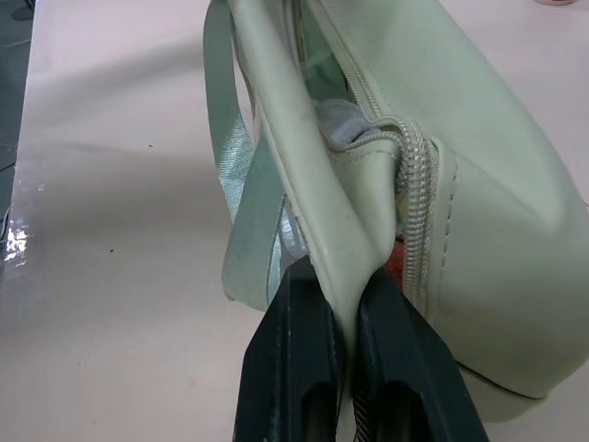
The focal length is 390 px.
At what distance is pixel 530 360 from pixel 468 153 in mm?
53

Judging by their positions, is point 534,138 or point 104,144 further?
point 104,144

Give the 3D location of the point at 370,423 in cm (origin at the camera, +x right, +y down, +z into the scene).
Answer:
(1.2, 3.3, 6.3)

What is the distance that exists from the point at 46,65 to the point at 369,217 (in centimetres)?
49.5

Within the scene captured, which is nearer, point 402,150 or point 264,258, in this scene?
point 402,150

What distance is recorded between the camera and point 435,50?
0.111 m

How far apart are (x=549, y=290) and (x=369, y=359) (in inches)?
2.10

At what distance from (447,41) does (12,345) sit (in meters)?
0.270

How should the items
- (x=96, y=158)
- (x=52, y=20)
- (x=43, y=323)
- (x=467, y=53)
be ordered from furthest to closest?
(x=52, y=20), (x=96, y=158), (x=43, y=323), (x=467, y=53)

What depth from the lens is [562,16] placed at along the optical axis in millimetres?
427

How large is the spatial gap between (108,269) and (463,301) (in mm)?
233

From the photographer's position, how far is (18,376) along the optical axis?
0.213 m

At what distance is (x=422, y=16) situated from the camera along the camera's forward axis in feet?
0.391

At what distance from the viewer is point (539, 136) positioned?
3.66 inches

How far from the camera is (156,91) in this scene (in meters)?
0.385

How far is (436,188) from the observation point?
0.270 ft

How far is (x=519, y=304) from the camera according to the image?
88 millimetres

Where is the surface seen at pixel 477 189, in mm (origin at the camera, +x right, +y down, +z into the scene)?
(40, -7, 85)

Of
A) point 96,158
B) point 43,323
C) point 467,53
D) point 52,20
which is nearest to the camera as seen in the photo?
point 467,53

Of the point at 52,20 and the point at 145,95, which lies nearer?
the point at 145,95

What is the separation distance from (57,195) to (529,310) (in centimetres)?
32.5

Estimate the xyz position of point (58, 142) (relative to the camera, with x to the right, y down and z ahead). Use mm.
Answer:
(-212, -70, 347)

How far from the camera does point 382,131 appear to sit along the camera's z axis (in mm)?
89
